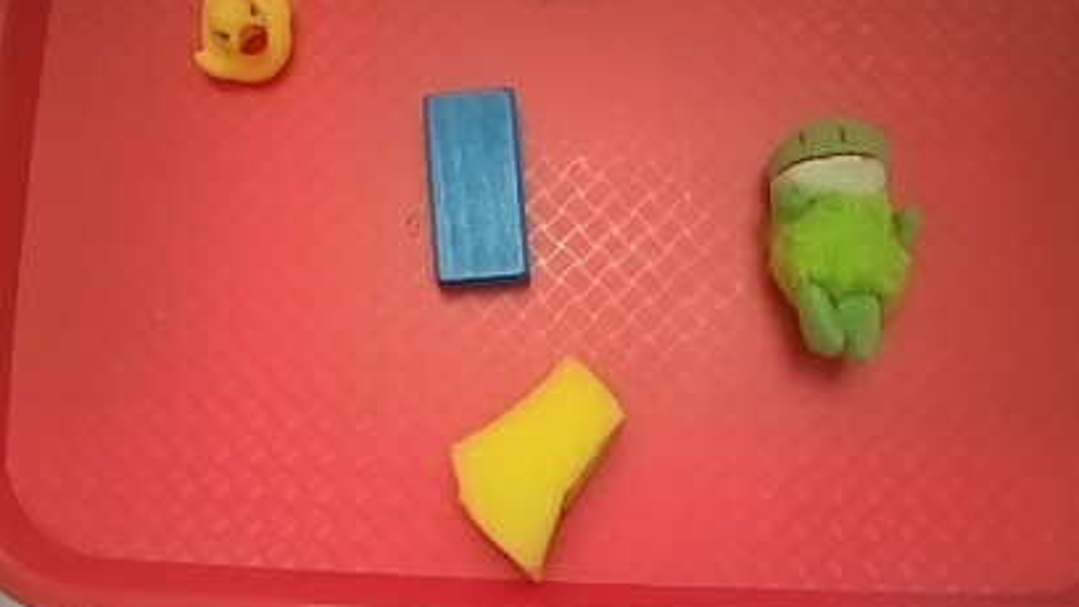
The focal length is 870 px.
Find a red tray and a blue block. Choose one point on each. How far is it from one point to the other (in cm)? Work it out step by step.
Red tray: at (573, 529), depth: about 28.0 cm
Blue block: at (478, 188), depth: about 28.2 cm
Difference across the image: about 11.4 cm
Depth difference = 28.2 - 28.0 = 0.2 cm
Distance = sqrt(difference across the image^2 + depth difference^2) = sqrt(11.4^2 + 0.2^2) = 11.4 cm
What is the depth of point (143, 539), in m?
0.29
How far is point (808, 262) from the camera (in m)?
0.26
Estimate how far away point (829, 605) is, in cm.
26.9
